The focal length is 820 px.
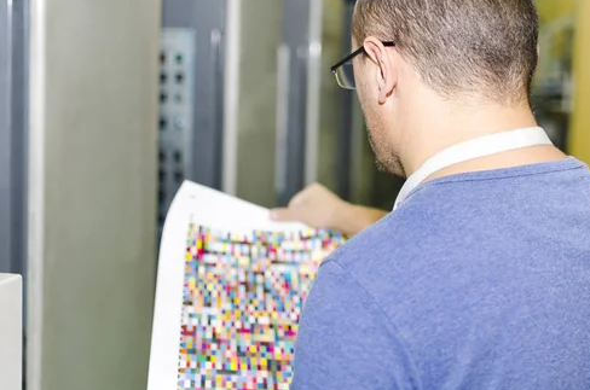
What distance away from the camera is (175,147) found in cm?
176

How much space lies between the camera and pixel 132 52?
1.32 m

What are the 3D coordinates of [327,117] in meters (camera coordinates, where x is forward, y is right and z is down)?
(2.79, 0.11, -0.26)

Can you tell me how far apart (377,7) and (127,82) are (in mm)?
522

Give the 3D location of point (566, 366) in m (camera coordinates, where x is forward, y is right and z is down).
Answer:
(0.78, 0.26, 0.16)

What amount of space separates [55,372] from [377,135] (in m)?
0.53

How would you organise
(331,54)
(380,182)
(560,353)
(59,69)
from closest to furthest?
(560,353) < (59,69) < (331,54) < (380,182)

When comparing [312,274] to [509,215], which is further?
[312,274]

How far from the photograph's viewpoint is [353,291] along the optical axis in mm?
764

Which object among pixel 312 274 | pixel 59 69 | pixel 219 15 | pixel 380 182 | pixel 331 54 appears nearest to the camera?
pixel 59 69

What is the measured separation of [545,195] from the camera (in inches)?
32.2

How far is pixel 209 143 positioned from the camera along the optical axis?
5.72 ft

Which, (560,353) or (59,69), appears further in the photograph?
(59,69)

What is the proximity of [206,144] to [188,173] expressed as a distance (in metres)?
0.08

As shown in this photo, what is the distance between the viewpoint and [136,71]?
4.42ft

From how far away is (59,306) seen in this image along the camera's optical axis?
1088 millimetres

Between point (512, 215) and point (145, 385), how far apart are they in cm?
92

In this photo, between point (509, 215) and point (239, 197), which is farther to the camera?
point (239, 197)

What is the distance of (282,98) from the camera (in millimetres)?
2450

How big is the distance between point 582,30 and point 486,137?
238 centimetres

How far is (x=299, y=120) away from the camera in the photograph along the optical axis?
2.48 meters

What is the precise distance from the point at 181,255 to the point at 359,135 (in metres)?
2.26

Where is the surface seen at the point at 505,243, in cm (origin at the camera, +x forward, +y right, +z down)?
(78, 20, 5)
